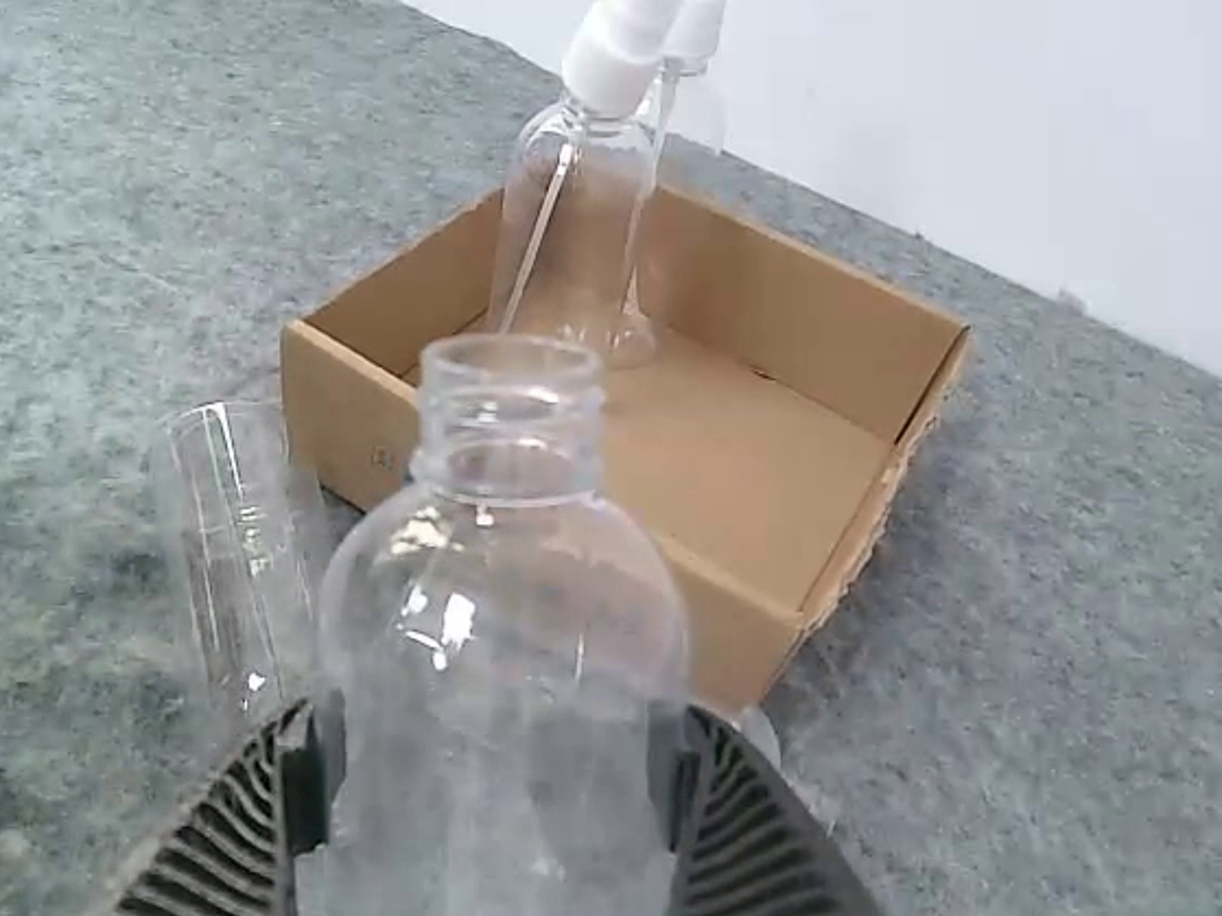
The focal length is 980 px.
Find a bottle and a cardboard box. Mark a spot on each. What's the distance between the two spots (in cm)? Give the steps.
Bottle: at (578, 186), depth ≈ 27.5 cm
Cardboard box: at (764, 442), depth ≈ 34.4 cm
Difference across the image ≈ 9.4 cm
Depth difference = 34.4 − 27.5 = 6.9 cm
Total distance = √(difference across the image² + depth difference²) = √(9.4² + 6.9²) = 11.7 cm
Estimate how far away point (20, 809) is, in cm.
22.1
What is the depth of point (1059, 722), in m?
0.284
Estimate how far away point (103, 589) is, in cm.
26.1
